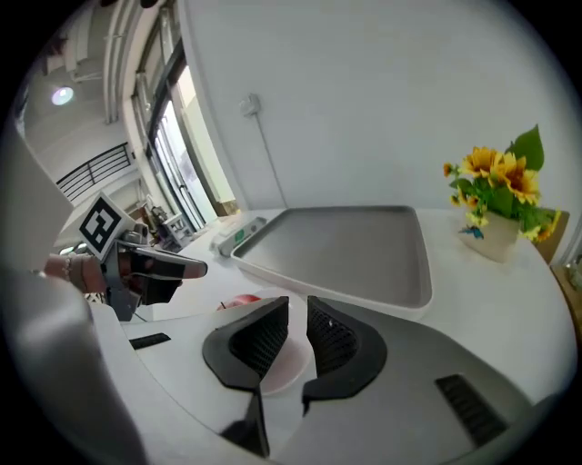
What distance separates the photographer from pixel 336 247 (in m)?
0.26

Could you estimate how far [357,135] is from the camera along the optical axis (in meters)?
0.40

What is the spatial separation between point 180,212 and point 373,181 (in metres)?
3.47

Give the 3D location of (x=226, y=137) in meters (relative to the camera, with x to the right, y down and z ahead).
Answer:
(-0.391, -0.520, 0.637)

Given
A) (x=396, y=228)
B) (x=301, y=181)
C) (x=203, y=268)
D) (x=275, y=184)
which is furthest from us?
(x=275, y=184)

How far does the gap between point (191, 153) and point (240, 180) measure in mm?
1245

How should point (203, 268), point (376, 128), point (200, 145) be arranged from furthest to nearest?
point (200, 145) > point (376, 128) > point (203, 268)

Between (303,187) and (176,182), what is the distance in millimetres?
2563

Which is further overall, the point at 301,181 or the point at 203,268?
the point at 301,181

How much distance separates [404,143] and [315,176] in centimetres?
35.7

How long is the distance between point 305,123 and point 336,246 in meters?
0.48

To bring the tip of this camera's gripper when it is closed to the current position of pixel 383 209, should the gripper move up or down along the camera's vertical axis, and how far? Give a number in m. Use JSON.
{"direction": "up", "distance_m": 0.103}

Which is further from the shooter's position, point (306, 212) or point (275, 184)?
point (275, 184)

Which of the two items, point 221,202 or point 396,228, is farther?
point 221,202

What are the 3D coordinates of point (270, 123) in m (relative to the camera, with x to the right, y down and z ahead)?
(-0.113, -0.463, 0.505)

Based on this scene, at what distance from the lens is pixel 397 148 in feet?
1.16

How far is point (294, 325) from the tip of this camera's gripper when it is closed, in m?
0.09

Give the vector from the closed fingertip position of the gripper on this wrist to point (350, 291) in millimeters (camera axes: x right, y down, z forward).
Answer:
(81, 33, 66)

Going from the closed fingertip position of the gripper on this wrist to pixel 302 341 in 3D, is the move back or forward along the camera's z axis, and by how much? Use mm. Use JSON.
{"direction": "forward", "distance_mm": 32}

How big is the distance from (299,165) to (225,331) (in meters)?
0.61

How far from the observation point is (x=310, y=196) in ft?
2.03

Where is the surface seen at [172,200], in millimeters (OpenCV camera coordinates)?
(-2854, -682, 2480)

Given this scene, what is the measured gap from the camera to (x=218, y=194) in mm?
1586

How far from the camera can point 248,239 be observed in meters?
0.36

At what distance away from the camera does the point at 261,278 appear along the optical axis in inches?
10.14

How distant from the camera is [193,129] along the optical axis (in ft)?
3.78

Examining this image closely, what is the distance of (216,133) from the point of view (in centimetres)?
63.2
